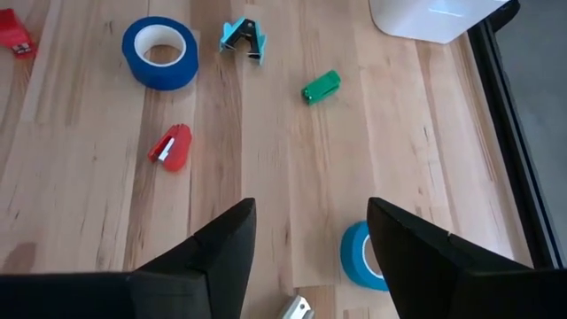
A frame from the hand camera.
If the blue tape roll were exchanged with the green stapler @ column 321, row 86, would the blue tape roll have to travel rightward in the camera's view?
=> yes
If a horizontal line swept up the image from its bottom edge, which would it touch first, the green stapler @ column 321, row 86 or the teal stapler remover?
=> the green stapler
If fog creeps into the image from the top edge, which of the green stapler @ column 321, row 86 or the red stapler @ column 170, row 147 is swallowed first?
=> the green stapler
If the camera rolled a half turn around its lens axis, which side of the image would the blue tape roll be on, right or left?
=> right
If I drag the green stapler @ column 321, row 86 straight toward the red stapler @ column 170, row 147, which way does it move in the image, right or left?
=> left
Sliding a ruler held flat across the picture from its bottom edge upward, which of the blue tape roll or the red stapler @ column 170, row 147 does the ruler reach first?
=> the red stapler
